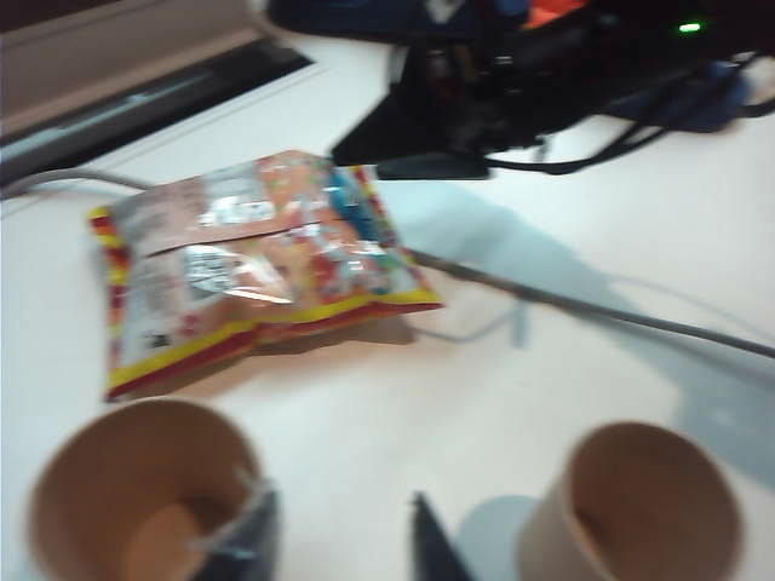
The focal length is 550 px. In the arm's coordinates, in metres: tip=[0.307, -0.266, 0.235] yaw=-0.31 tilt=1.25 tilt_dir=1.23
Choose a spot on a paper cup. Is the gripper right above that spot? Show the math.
Paper cup: at (642, 508)
Spot straight below the gripper: below the image
Offset right in the image ≈ 0.140 m
Offset up in the image ≈ 0.068 m
Image right, in the arm's axes = (cos(yaw), sin(yaw)) = (cos(-0.31), sin(-0.31)) = (0.952, -0.305)
Image up, in the arm's axes = (-sin(yaw), cos(yaw)) = (0.305, 0.952)
Move = offset right × image right + offset up × image up = 0.140 × (0.952, -0.305) + 0.068 × (0.305, 0.952) = (0.154, 0.022) m
Target = tip + move = (0.307, -0.266) + (0.154, 0.022) = (0.461, -0.244) m
Length of the move = √(0.154² + 0.022²) = 0.156 m
Lined up (within 0.02 m)? 0.156 ≥ 0.02, so no
